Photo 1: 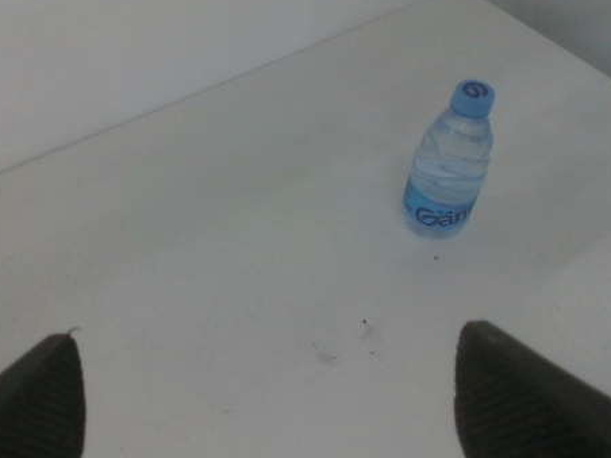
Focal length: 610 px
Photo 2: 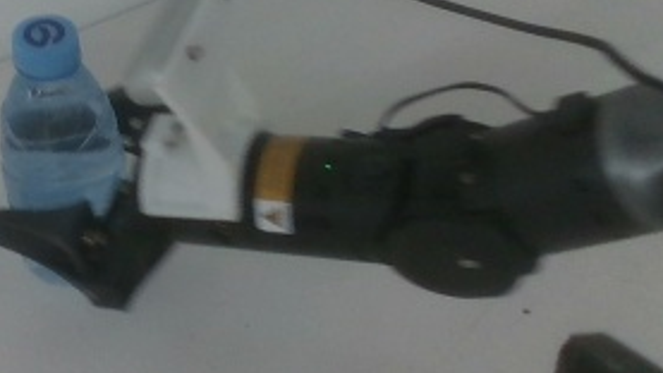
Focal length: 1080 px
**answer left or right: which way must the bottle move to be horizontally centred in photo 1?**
left

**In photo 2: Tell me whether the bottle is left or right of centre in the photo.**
left

